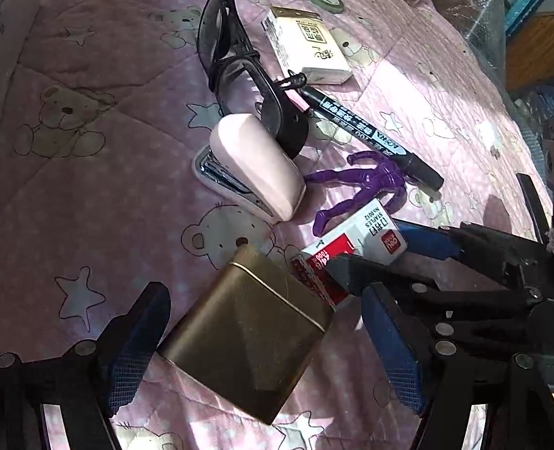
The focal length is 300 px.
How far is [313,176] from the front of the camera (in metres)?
0.18

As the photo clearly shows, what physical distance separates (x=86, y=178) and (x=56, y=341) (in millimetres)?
83

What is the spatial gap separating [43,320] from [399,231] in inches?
8.01

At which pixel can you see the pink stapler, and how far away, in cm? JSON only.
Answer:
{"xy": [254, 173], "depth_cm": 13.8}

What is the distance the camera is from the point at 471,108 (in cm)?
39.4

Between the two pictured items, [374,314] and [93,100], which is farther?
[93,100]

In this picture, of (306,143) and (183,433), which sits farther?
(306,143)

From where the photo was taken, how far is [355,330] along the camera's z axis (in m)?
0.17

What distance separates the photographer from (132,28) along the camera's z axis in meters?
0.18

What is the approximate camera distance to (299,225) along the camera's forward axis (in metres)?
0.17

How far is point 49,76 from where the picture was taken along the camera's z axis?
0.14 meters

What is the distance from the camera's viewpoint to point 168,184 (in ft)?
0.49

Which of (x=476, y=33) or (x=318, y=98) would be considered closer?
(x=318, y=98)

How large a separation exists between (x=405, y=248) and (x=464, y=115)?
12.56 inches

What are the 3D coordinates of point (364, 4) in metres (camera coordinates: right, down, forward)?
(0.146, -0.352, 0.379)

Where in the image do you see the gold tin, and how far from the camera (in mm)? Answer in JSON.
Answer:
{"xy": [248, 339], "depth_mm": 113}

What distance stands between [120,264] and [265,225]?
0.260 ft

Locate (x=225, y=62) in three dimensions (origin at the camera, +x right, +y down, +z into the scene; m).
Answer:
(-0.032, -0.102, 0.170)

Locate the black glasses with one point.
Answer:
(246, 78)

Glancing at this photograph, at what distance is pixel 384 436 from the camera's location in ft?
0.48

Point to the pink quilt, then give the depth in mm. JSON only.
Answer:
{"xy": [107, 176], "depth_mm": 137}
